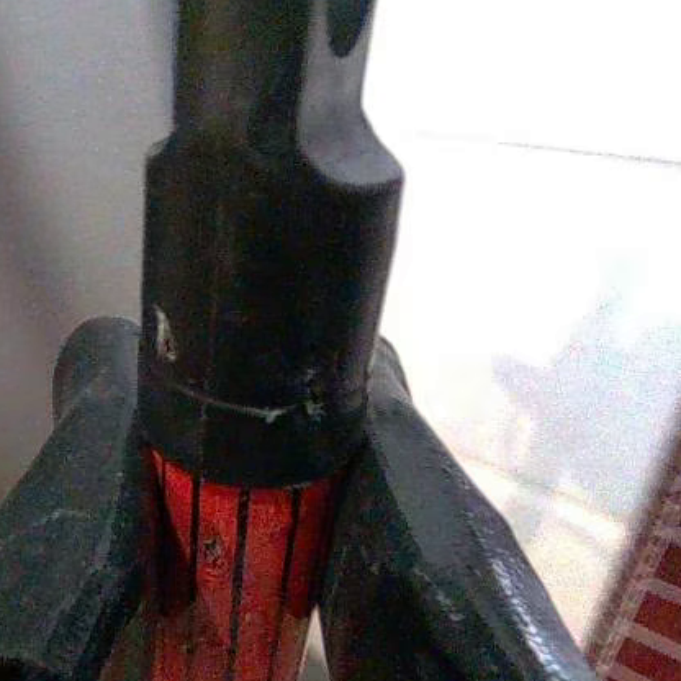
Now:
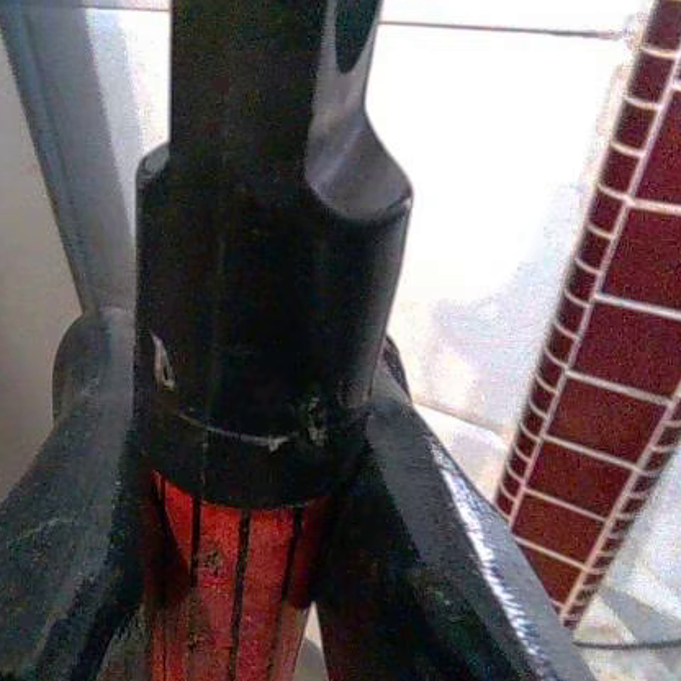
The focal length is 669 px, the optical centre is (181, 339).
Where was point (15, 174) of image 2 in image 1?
hidden
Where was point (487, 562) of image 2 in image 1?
on the gripper
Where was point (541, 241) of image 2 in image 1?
[641, 332]
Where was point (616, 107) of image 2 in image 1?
out of view
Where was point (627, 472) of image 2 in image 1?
out of view
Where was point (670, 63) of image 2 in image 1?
out of view
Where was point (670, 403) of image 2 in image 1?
out of view
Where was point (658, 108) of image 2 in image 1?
out of view
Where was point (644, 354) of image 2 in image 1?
out of view
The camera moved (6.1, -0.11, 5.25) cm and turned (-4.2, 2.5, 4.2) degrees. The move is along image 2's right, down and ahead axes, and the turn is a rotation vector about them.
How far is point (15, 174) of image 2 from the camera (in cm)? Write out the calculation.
In image 1: hidden, so can't triangulate
Depth ≈ 37.1 cm
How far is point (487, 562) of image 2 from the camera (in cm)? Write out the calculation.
In image 1: it moves with the camera, so can't triangulate
Depth ≈ 5.9 cm
